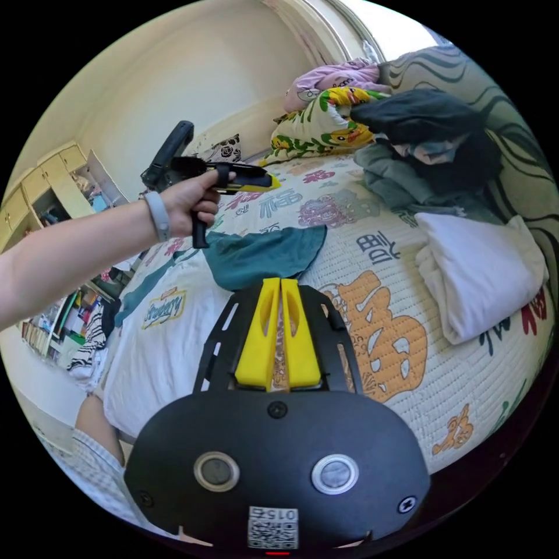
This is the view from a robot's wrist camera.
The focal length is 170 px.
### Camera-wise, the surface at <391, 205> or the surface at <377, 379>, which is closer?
the surface at <377, 379>

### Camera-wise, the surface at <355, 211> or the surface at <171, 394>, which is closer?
the surface at <171, 394>

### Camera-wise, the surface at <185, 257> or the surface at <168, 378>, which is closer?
the surface at <168, 378>

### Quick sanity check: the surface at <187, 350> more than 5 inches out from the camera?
yes

